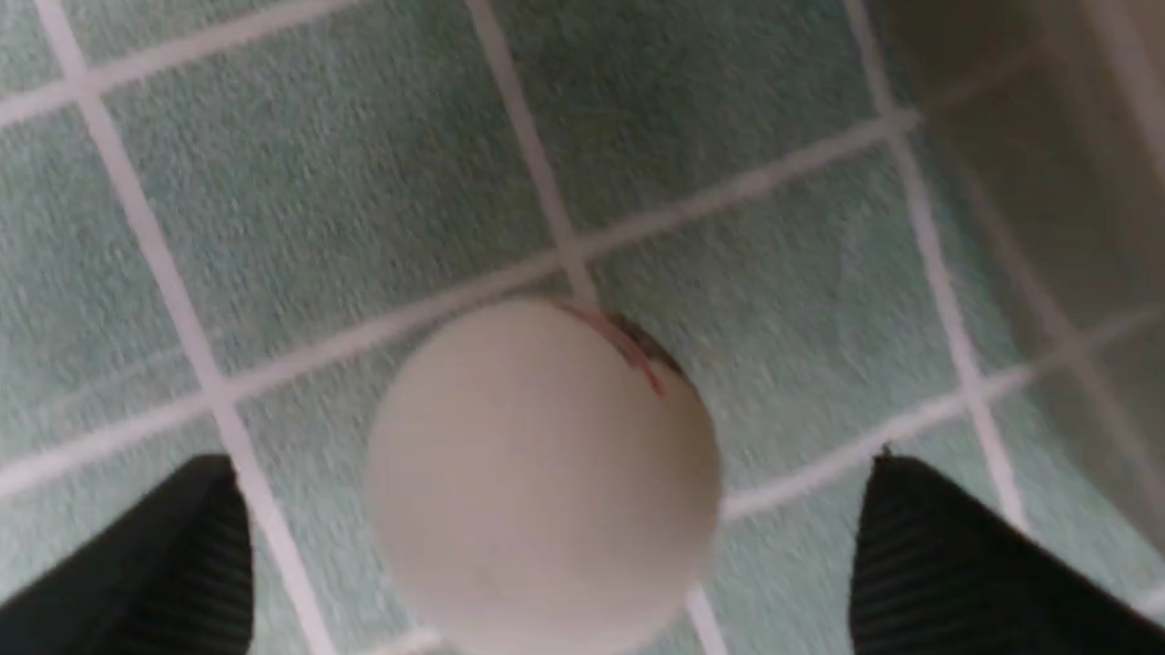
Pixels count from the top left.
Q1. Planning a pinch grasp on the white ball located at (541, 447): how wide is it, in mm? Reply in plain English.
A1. The white ball located at (541, 447) is approximately 39 mm in width.

